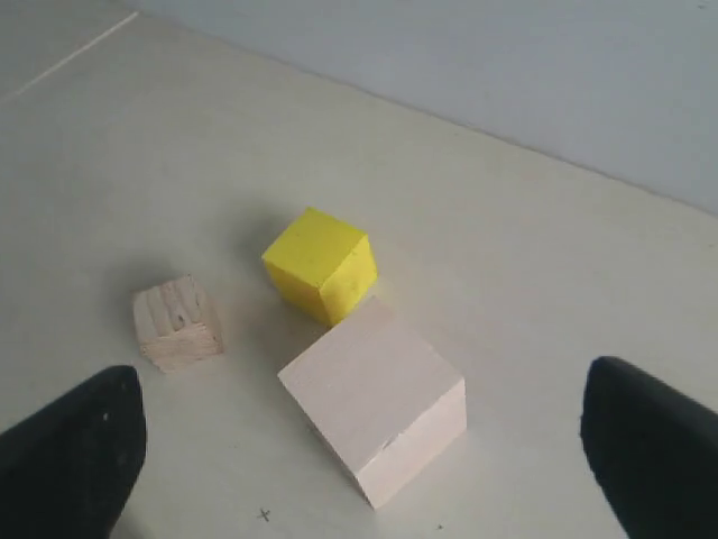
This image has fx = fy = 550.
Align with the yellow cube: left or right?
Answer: left
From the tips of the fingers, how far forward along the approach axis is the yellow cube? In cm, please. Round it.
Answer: roughly 27 cm
